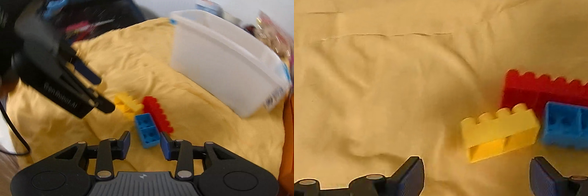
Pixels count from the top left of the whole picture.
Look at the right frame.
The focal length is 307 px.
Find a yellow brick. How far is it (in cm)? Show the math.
Position in the image: (499, 132)
Edges: (462, 142), (538, 121)
Apparent size = sqrt((538 - 462)**2 + (142 - 121)**2) = 79 px
True size ~ 5.1 cm
Distance = focal length * true size / apparent size = 307 * 5.1 / 79 = 19.8 cm
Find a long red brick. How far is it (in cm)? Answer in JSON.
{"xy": [552, 89], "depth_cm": 21.0}
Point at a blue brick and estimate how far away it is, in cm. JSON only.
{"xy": [576, 126], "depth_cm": 19.8}
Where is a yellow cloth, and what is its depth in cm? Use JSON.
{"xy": [313, 66], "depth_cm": 22.8}
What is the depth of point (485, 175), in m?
0.20
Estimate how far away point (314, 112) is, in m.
0.21
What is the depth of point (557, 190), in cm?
10.5
